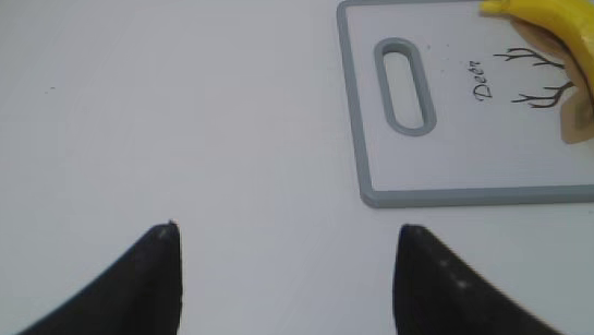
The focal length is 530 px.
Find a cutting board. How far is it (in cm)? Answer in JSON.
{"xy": [460, 93], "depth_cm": 44.7}
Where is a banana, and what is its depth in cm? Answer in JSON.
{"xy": [593, 38], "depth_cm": 43.9}
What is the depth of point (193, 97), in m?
0.463
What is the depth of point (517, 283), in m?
0.352
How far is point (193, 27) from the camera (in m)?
0.520
